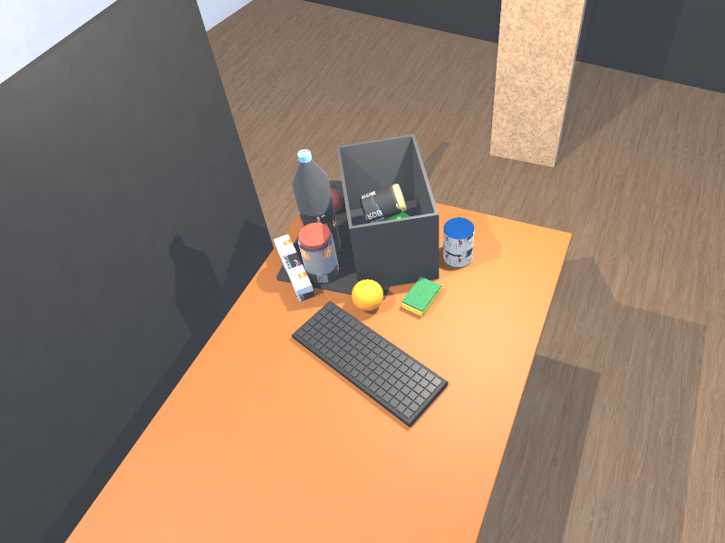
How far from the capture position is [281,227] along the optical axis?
2.862 m

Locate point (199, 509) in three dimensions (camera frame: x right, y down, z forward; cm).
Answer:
(-31.7, 46.5, 116.2)

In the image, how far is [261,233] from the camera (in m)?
2.091

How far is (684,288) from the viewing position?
2.400m

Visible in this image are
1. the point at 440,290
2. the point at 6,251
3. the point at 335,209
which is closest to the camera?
the point at 6,251

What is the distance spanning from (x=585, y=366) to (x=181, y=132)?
1625mm

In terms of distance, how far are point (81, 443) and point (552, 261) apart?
1.284 metres

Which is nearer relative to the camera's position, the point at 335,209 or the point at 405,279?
the point at 405,279

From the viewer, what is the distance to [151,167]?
151.2 cm

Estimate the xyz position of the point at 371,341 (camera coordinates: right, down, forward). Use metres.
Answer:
(0.020, 0.160, 1.358)

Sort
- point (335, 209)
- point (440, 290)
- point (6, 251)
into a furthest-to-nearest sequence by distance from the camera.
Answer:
point (335, 209), point (440, 290), point (6, 251)

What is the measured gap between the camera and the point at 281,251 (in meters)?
1.530

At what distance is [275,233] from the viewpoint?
2.842 m

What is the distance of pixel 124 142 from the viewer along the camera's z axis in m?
1.407

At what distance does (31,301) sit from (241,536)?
0.669 metres

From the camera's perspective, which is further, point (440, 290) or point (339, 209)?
point (339, 209)

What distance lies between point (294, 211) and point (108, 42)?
5.455 ft

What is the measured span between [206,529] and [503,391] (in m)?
0.654

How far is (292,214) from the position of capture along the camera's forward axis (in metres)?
2.912

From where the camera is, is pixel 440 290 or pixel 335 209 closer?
pixel 440 290

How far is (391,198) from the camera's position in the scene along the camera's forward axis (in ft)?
4.868

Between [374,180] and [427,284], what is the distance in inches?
13.41

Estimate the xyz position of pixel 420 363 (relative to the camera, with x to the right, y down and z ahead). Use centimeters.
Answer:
(12.7, 20.2, 131.1)
